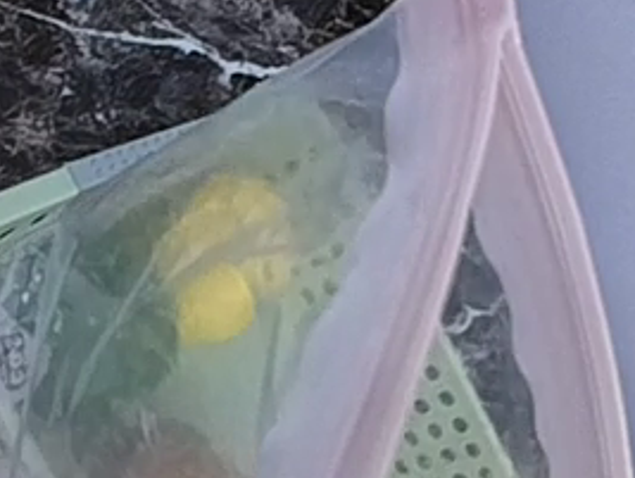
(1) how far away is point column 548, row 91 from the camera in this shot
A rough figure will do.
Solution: 71 centimetres
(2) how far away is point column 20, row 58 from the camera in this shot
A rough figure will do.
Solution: 37 centimetres
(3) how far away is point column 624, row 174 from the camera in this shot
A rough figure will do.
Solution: 67 centimetres
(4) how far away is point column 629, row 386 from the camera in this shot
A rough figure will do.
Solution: 67 centimetres
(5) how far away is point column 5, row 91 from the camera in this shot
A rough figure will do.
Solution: 36 centimetres
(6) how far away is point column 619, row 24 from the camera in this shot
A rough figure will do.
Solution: 66 centimetres
